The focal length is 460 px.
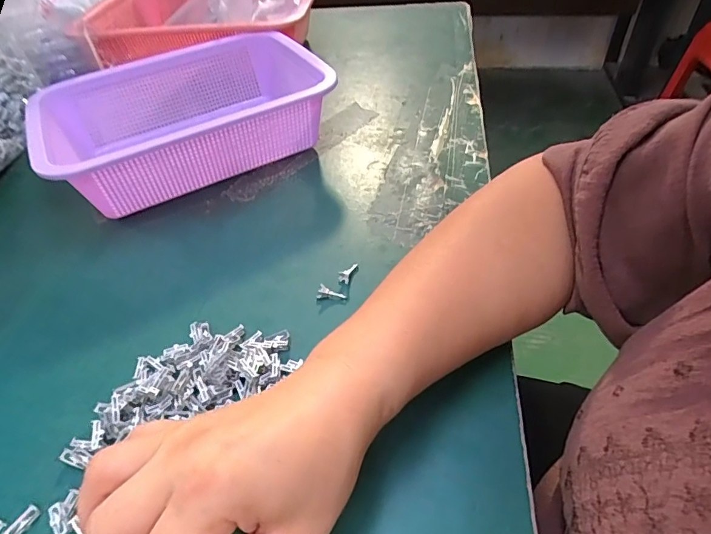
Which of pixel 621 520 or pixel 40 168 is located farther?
pixel 40 168

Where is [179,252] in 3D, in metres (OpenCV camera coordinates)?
(-0.145, -0.012, 0.378)

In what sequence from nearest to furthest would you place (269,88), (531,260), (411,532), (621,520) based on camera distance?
(621,520) → (411,532) → (531,260) → (269,88)

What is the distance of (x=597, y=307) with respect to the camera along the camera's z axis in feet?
0.854

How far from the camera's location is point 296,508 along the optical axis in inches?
6.87

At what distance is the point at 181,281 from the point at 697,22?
2.364m

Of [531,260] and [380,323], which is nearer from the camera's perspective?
[380,323]

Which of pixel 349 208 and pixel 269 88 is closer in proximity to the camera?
pixel 349 208

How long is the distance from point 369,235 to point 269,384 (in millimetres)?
151

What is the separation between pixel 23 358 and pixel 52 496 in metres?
0.110

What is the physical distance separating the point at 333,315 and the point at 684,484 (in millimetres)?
207

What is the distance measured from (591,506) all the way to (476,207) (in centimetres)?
16.5

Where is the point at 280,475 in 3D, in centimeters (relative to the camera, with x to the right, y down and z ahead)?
(-2.8, 7.8, 17.2)

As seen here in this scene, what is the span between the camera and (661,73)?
7.142 feet

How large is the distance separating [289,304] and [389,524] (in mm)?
160

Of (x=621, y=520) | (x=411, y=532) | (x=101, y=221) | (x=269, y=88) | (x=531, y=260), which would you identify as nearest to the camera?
(x=621, y=520)

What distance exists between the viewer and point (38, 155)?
35.8 cm

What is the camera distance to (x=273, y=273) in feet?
1.161

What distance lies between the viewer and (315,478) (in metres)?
0.179

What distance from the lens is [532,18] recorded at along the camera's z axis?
2.010 meters

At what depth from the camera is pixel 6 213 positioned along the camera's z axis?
444 millimetres

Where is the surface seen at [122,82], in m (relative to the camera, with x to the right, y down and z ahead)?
(-0.244, -0.194, 0.481)

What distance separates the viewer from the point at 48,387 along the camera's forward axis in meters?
0.295
